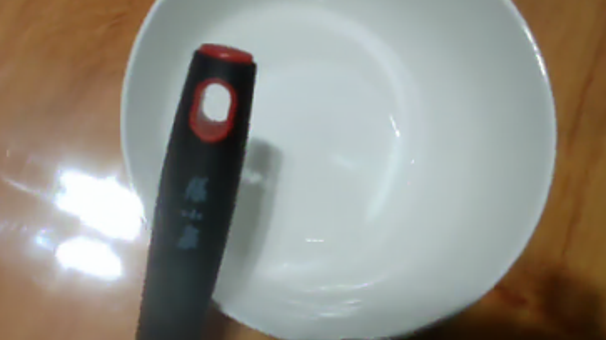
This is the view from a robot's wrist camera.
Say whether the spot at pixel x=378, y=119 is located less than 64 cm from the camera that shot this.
yes

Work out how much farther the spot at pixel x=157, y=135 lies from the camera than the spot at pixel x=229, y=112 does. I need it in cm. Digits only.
11.1

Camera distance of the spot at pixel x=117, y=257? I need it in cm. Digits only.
37.5

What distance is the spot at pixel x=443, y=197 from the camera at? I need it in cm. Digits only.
37.5

